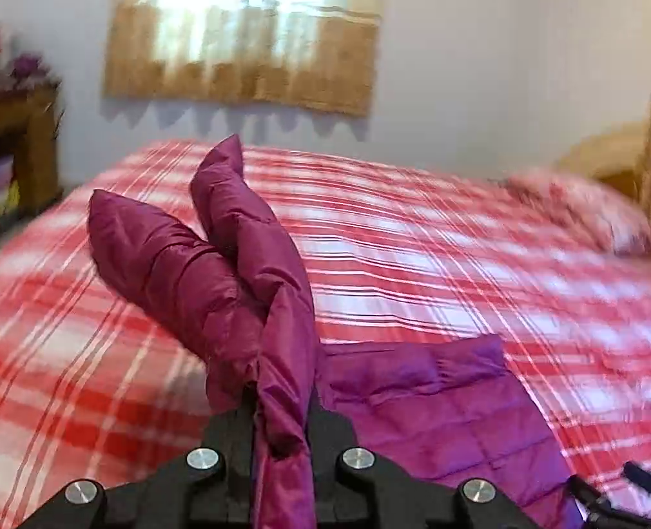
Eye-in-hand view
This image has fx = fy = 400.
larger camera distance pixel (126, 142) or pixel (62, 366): Pixel (126, 142).
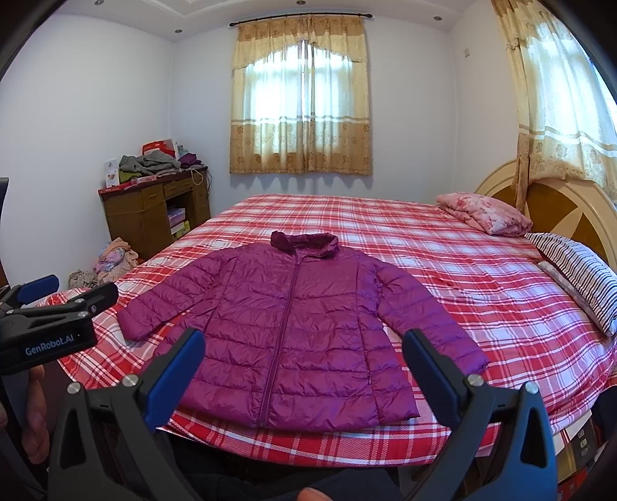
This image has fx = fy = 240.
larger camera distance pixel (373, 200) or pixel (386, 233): Pixel (373, 200).
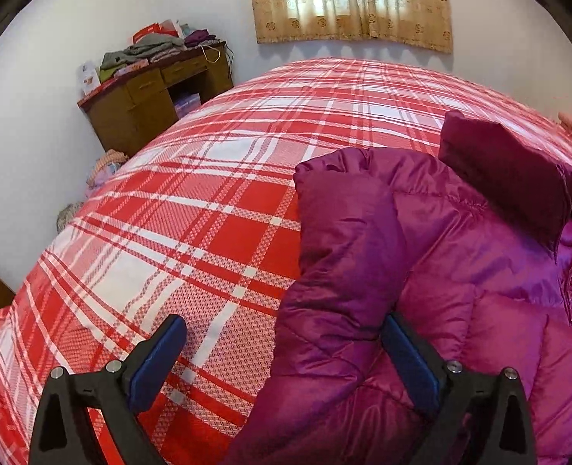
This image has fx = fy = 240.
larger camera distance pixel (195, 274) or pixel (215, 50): Pixel (215, 50).
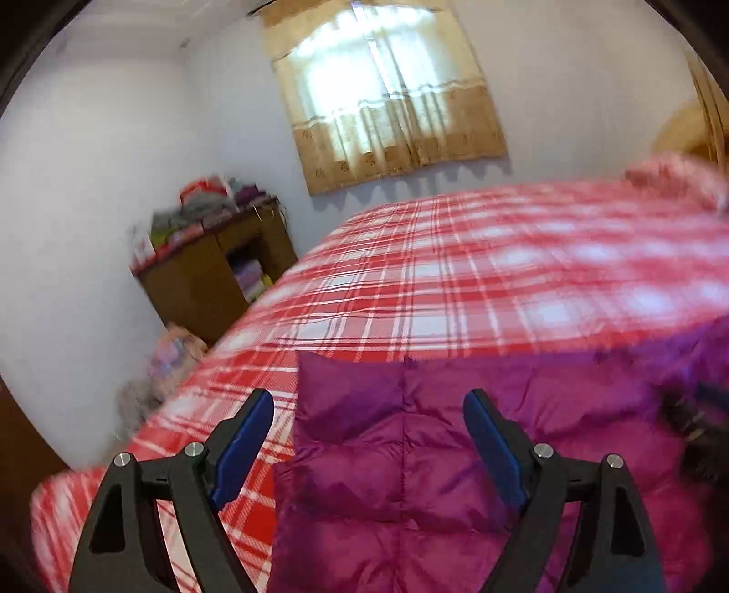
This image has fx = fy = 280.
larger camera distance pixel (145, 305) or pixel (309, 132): Pixel (309, 132).
